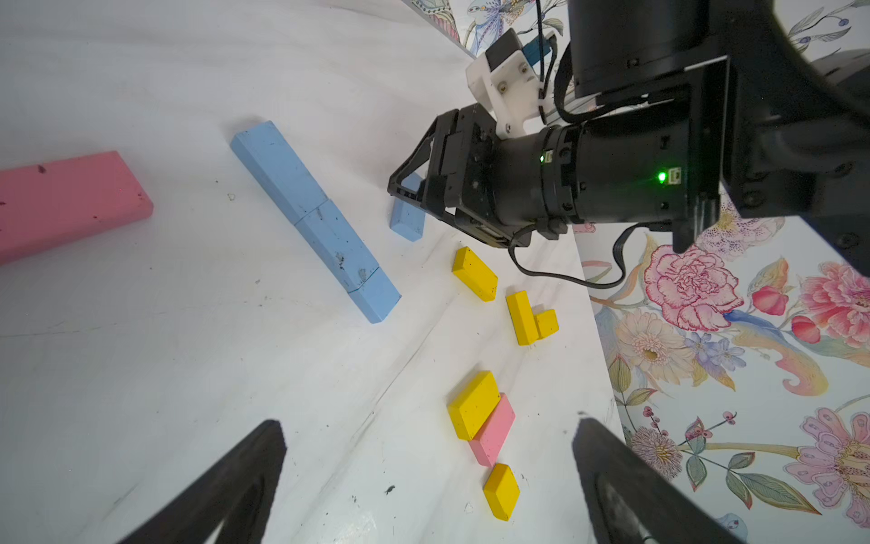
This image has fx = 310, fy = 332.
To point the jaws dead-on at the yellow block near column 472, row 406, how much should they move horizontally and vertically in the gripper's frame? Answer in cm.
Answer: 3.8 right, 14.6 down
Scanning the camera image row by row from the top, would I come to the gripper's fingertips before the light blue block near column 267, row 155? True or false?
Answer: false
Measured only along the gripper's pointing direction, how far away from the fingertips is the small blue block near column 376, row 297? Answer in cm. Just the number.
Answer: 13.4
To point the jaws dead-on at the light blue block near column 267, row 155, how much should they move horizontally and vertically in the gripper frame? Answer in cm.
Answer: 10.6 left, 5.8 up
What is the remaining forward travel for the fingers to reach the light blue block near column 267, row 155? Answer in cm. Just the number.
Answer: 14.5
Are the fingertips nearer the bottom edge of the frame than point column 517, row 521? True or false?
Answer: false
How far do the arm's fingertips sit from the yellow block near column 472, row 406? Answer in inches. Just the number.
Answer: 7.9
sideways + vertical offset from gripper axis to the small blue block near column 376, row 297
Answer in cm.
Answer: 4.2 left, 3.7 down
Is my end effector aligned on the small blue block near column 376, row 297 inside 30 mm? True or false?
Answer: false
